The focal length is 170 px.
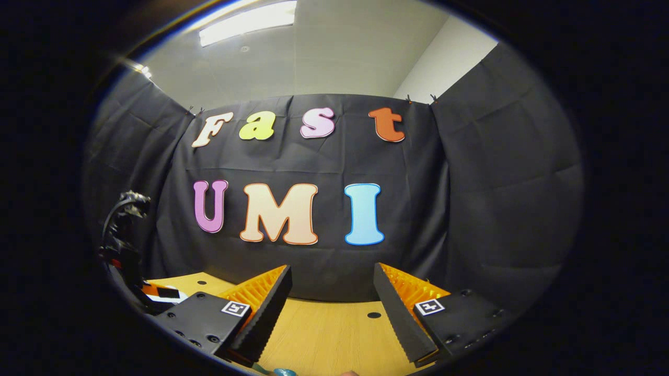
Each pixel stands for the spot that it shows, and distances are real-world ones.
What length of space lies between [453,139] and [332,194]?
0.709 meters

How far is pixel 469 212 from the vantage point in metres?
0.557

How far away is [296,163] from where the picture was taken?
0.804 meters

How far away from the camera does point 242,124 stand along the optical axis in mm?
876

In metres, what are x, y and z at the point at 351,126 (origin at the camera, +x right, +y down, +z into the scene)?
(0.088, -0.412, 0.865)

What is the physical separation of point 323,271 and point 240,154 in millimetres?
802

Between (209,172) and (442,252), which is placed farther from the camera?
(209,172)

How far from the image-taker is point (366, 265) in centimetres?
67.3

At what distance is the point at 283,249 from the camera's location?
2.240 ft

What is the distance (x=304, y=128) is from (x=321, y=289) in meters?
0.939

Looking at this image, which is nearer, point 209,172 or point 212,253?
point 212,253

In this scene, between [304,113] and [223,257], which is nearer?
[223,257]

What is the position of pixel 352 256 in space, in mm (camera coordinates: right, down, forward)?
(74, 316, 685)

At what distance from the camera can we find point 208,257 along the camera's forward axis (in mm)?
654

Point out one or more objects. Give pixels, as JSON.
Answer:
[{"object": "table", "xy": [329, 339]}]

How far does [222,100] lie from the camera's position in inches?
76.32

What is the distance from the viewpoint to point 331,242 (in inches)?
27.75

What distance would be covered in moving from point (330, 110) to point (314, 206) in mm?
654
